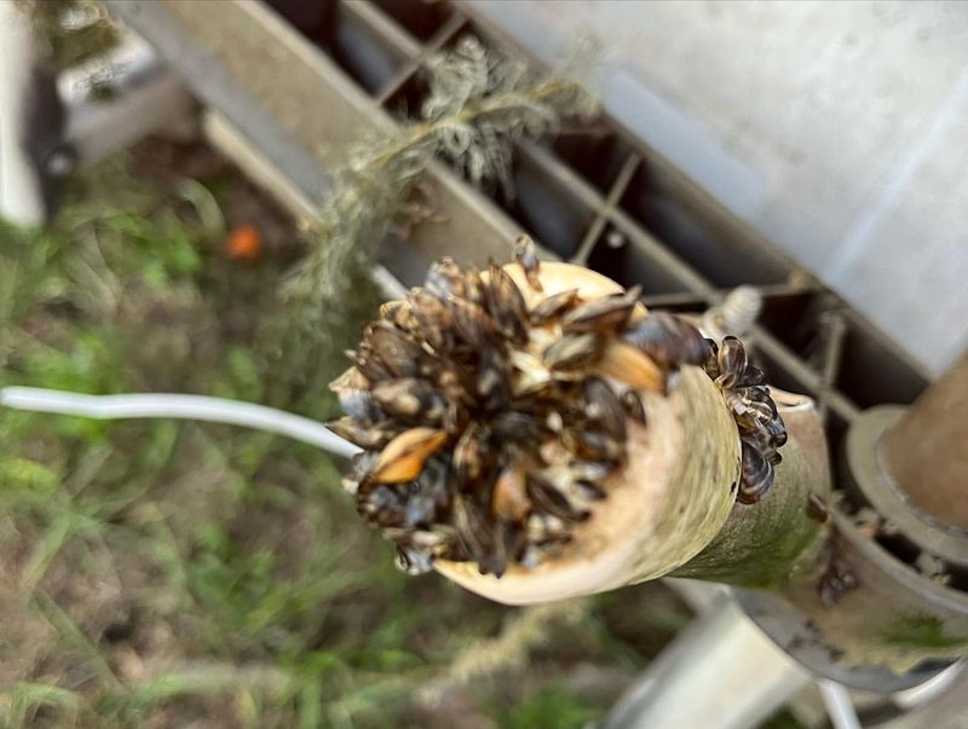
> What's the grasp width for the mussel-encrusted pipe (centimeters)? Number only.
8
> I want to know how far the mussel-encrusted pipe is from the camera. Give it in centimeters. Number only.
31
